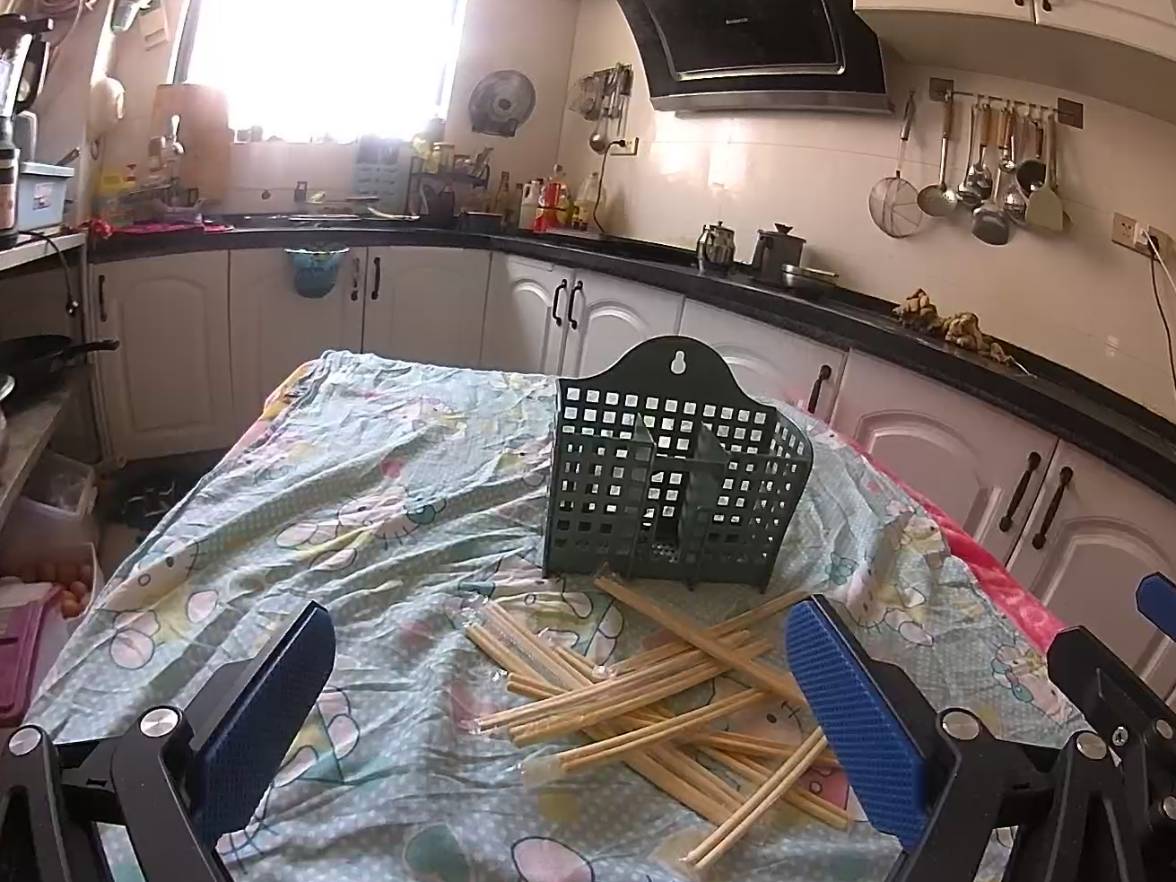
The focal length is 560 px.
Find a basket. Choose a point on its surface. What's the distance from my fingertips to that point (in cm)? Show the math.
Where the fingertips would meet: pixel (550, 604), depth ≈ 13.1 cm
Basket: pixel (679, 476), depth ≈ 37.0 cm
Ahead = object depth - fingertip depth = 37.0 - 13.1 = 23.9 cm
Right of the fingertips ≈ 8.7 cm
Down from the fingertips ≈ -2.3 cm
Total distance = √(ahead² + right² + down²) = √(23.9² + 8.7² + (-2.3)²) = 25.5 cm
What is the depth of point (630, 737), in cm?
23.8
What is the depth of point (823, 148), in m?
1.25
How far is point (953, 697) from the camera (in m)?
0.28
